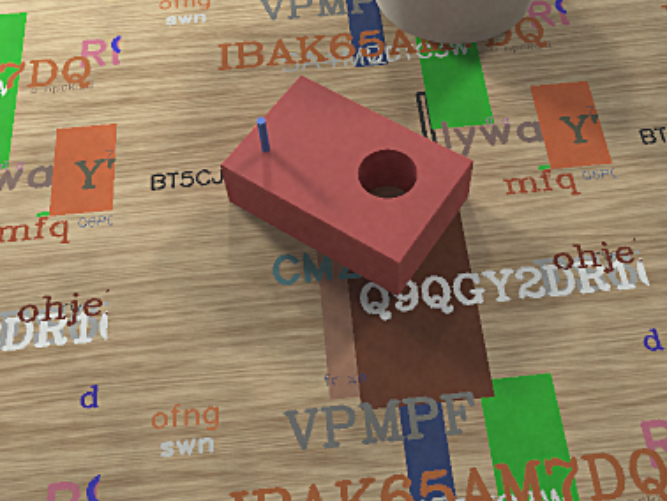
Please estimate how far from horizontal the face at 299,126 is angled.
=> Around 0 deg
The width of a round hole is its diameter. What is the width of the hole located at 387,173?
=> Around 3.2 centimeters
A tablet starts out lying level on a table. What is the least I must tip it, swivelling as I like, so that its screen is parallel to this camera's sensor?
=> Around 31 deg
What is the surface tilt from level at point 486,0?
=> Around 83 deg
